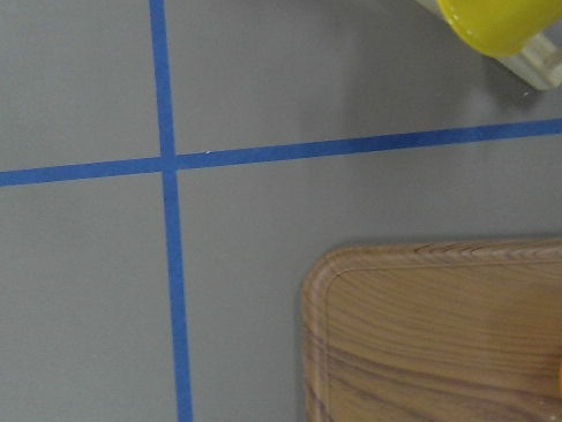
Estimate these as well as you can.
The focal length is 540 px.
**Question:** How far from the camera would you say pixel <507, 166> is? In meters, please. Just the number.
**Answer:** 0.359

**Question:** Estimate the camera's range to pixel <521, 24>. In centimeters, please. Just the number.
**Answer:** 27.9

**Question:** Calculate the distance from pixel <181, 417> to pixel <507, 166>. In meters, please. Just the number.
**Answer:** 0.271

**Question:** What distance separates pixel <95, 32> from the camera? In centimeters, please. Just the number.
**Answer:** 35.9

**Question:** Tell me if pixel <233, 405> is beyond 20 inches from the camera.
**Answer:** no

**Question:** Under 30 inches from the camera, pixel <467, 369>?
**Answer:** yes

